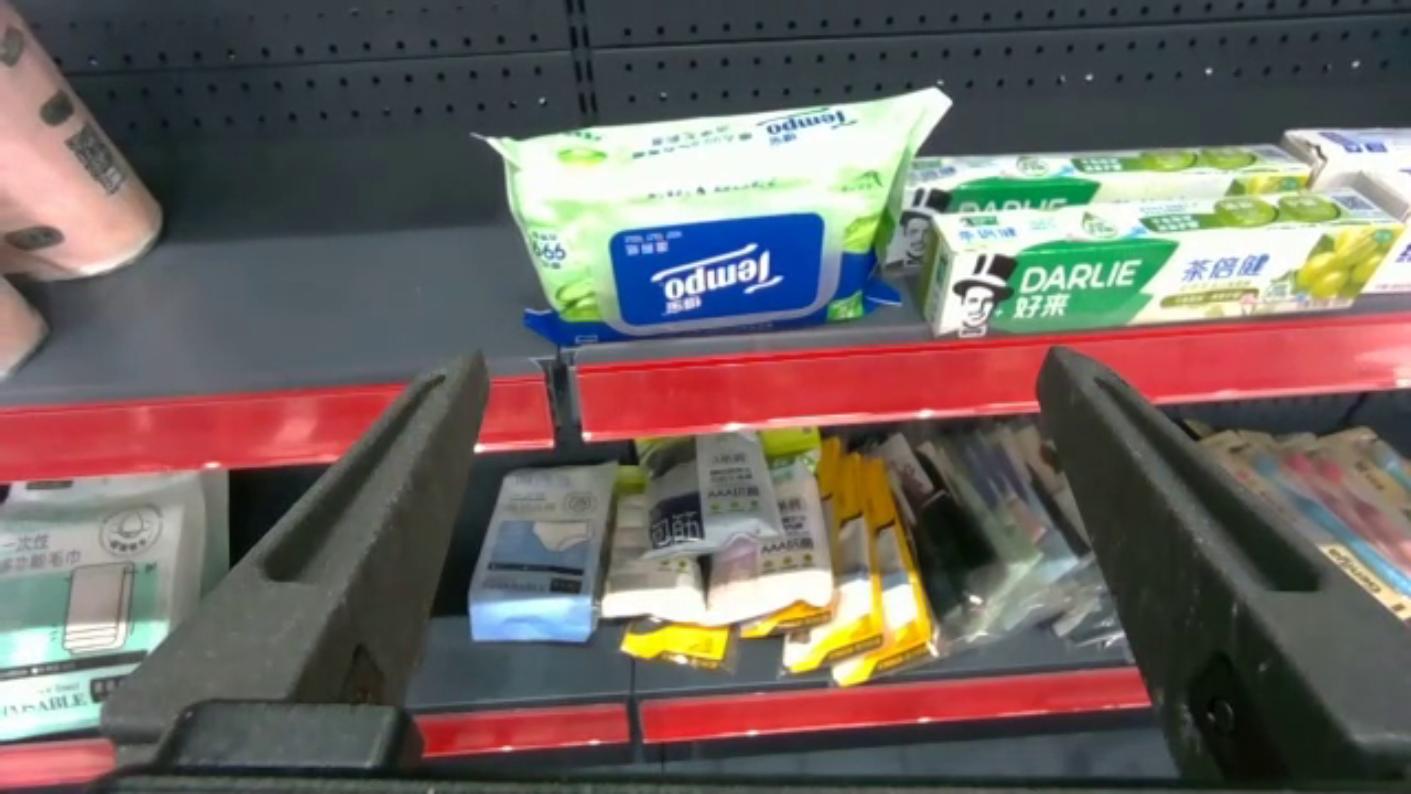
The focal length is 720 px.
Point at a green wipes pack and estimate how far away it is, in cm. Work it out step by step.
Pixel: (702, 221)
Endpoints: (527, 245), (899, 203)
Span in the image = √((899 − 527)² + (245 − 203)²) = 374 px
Physical span ≈ 17.7 cm
Distance from the camera = focal length × physical span / span in the image = 720 × 17.7 / 374 = 34.1 cm
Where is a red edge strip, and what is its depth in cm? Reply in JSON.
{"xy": [1090, 691], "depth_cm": 87.7}
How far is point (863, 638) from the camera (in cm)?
73.4
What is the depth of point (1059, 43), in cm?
55.5
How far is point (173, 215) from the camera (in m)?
0.479
